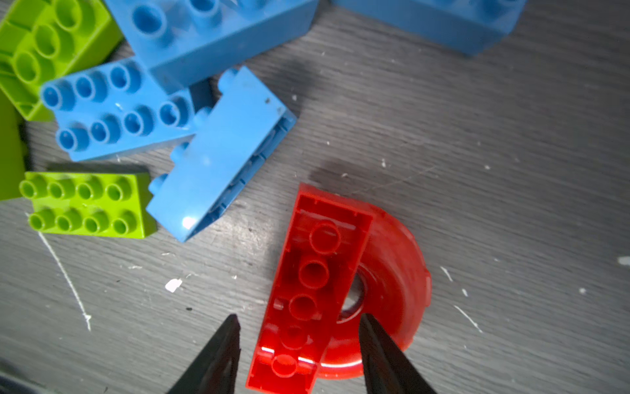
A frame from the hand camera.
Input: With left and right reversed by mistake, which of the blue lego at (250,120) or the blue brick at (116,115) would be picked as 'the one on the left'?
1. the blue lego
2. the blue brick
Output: 1
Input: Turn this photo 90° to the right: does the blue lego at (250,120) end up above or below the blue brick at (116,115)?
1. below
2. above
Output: 1
